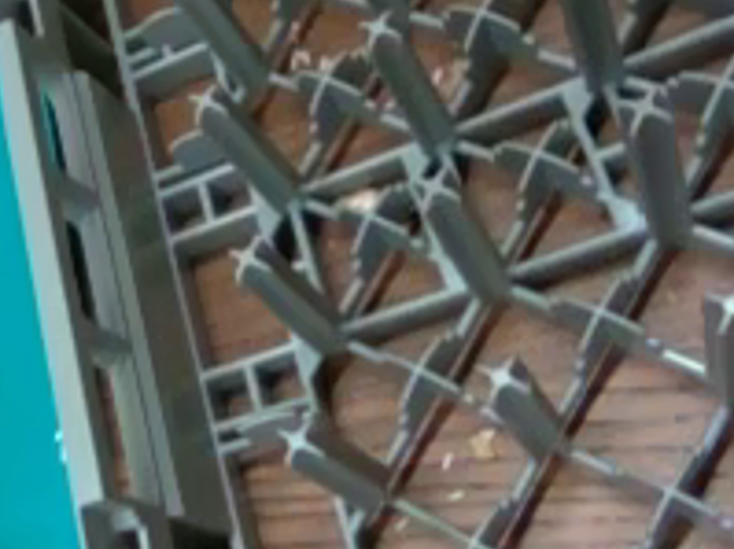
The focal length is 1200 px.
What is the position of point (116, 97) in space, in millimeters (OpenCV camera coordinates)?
(-90, -64, 426)

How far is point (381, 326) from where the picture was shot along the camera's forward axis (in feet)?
1.311

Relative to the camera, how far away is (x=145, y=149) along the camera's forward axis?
0.433m

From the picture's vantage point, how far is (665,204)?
36.4 centimetres

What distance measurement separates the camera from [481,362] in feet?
1.302

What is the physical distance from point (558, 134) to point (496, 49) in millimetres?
37

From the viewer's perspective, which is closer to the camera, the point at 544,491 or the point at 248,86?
the point at 544,491

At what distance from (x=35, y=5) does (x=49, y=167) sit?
6.9 cm

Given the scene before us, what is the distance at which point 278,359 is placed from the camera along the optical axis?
15.87 inches

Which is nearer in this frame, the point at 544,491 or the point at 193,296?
the point at 544,491

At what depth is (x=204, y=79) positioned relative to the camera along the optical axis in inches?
17.66

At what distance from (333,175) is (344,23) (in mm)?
62

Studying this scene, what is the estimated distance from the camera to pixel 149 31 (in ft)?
1.451

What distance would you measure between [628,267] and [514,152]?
0.158ft

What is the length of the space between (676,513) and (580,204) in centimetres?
9.8

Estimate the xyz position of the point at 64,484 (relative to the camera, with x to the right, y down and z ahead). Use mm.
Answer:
(-108, 76, 421)

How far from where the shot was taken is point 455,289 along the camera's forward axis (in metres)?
0.394

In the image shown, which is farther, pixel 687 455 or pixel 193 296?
pixel 193 296

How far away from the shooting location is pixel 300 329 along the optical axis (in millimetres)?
378

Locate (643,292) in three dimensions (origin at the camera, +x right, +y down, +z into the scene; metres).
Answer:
(0.079, 0.006, 0.391)

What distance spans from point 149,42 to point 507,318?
0.166 meters
